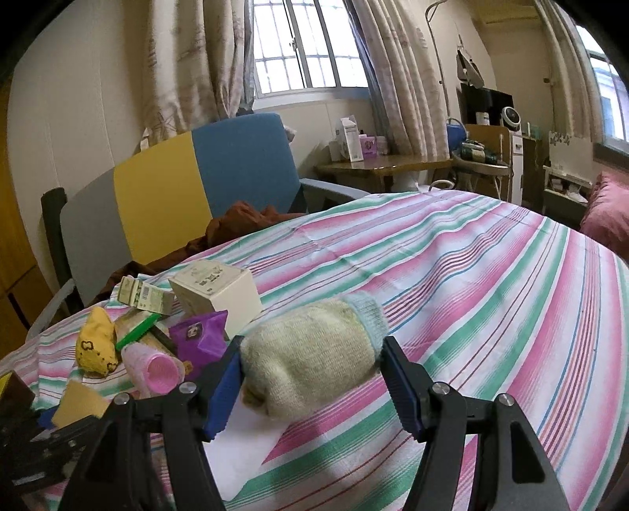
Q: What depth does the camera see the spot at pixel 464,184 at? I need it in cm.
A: 130.2 cm or so.
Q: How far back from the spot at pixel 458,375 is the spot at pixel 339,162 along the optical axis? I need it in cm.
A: It's 100.7 cm deeper.
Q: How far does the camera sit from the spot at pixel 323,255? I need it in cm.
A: Looks like 32.1 cm.
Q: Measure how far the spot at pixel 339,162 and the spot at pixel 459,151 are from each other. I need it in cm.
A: I'd say 92.7 cm.
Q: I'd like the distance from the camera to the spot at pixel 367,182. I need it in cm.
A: Roughly 85.1 cm from the viewpoint.
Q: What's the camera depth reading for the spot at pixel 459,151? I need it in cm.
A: Maybe 128.1 cm.
